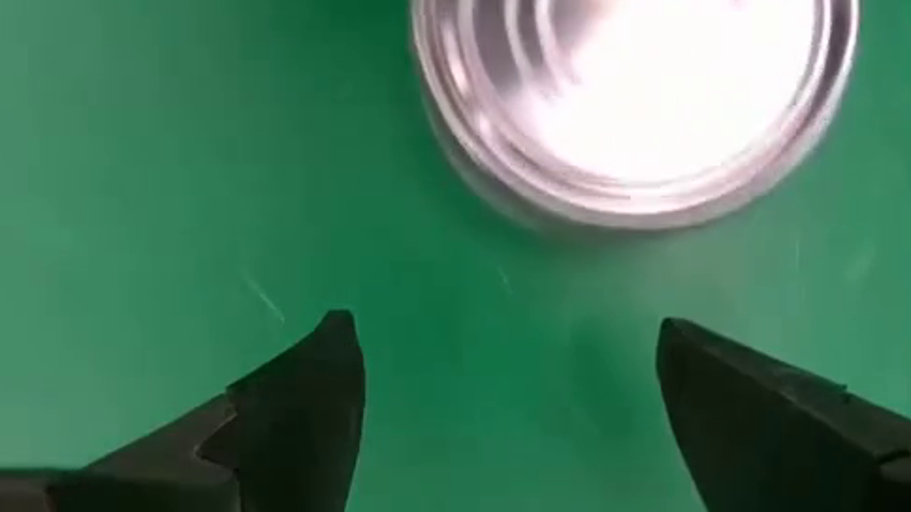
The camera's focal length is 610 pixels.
The depth of the silver-lidded tin located at column 635, row 19 is 13.4 centimetres.
The silver-lidded tin located at column 635, row 19 is positioned to the gripper's right.
From the wrist cam's viewpoint, getting the tool on the silver-lidded tin located at column 635, row 19 means going up.
